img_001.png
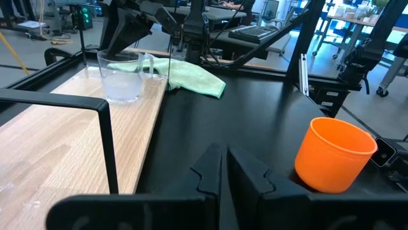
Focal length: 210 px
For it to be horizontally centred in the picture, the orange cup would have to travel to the left.
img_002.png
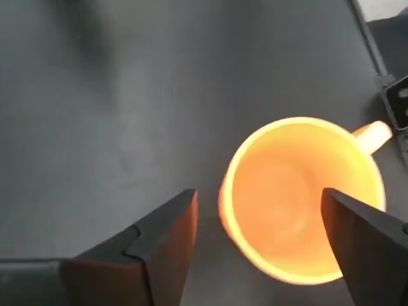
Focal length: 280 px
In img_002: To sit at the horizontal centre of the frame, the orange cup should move left.
